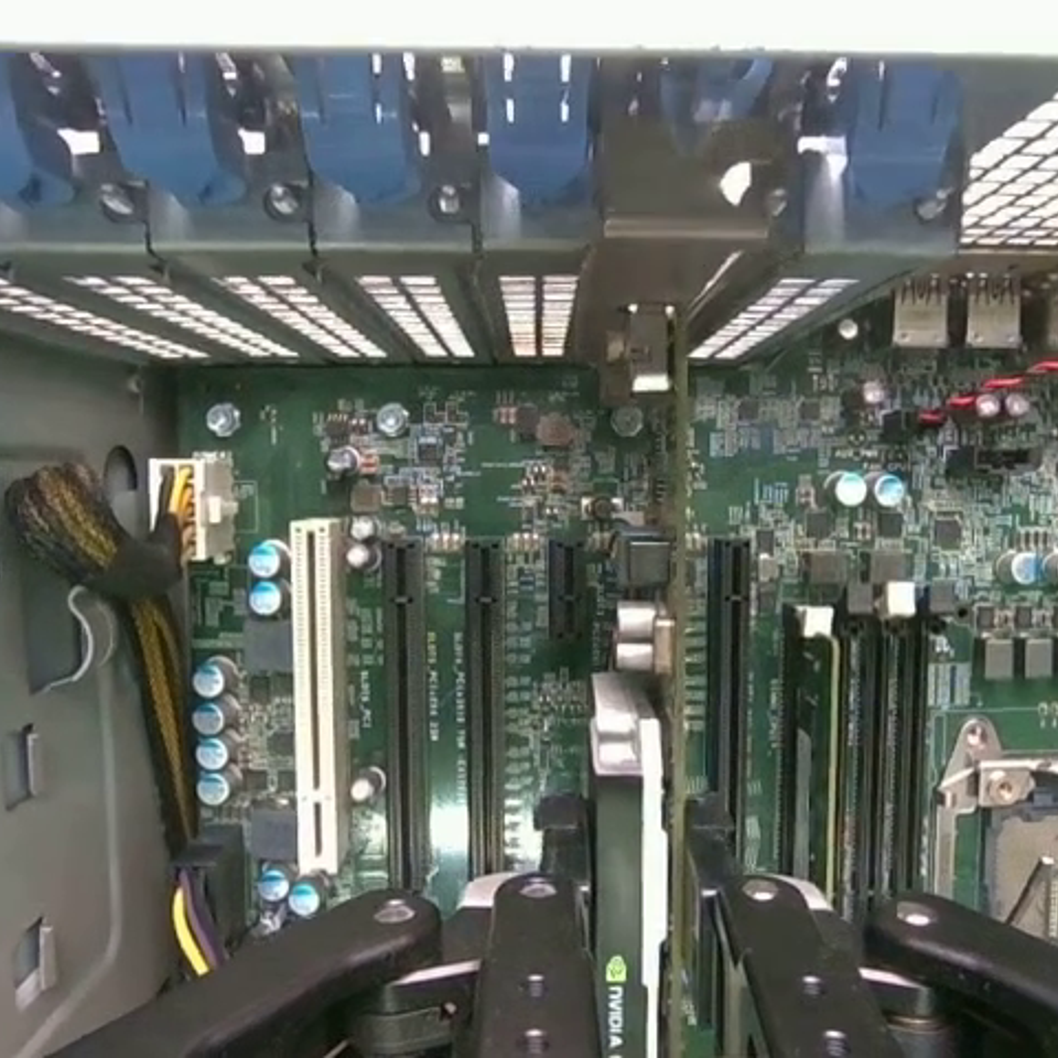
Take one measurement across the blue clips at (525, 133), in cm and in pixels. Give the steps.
Real size ≈ 1.1 cm
Endpoints: (488, 133), (589, 133)
Size in the image = 589 − 488 = 101 px
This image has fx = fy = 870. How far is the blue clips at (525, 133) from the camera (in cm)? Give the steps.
Depth = focal length × real size ÷ size in the image = 870 × 1.1 ÷ 101 = 9.5 cm
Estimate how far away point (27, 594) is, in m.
0.162
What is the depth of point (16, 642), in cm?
15.9
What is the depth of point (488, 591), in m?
0.213
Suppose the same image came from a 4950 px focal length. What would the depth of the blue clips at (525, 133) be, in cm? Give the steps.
Depth = focal length × real size ÷ size in the image = 4950 × 1.1 ÷ 101 = 53.9 cm
